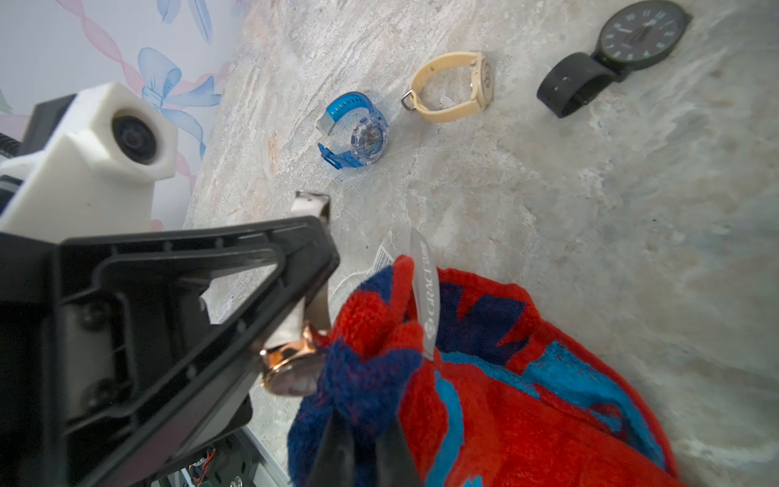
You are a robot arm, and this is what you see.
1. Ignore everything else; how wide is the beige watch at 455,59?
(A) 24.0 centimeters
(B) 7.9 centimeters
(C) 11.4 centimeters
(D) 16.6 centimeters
B
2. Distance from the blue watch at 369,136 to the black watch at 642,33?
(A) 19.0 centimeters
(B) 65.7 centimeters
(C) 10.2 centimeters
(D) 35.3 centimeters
A
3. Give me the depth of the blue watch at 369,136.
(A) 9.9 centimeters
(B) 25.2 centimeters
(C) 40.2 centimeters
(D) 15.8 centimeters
B
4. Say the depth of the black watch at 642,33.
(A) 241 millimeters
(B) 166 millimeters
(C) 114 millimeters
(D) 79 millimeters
B
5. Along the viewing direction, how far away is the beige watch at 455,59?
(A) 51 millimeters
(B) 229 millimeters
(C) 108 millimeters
B
